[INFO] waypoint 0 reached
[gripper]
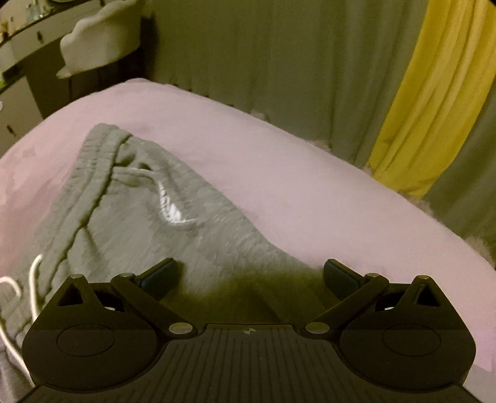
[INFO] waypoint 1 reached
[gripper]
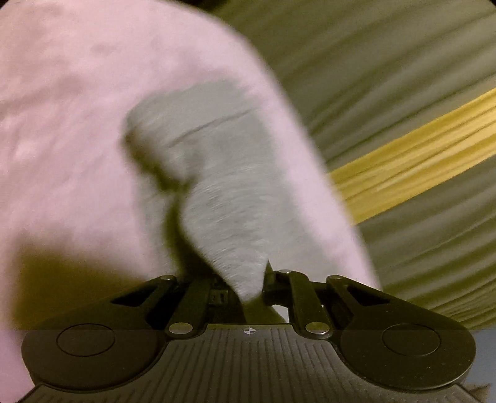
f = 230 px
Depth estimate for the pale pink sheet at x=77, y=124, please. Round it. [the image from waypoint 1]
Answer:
14 centimeters
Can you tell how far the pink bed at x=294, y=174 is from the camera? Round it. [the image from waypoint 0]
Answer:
25 centimeters
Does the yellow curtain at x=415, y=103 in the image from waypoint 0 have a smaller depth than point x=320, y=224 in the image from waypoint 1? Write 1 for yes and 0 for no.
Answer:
0
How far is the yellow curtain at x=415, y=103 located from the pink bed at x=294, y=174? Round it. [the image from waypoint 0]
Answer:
80 centimeters
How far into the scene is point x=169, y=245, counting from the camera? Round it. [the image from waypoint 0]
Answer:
17 centimeters
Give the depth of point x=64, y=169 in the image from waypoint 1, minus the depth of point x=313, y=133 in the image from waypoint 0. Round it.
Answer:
-90 centimeters
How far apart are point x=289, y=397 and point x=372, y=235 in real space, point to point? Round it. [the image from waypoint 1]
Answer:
143 centimeters
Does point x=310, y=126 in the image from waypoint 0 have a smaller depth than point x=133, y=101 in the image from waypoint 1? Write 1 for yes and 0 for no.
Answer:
0
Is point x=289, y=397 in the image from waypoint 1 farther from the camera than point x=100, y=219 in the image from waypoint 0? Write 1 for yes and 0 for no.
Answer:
0
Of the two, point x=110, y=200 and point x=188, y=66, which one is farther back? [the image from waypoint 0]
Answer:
point x=188, y=66
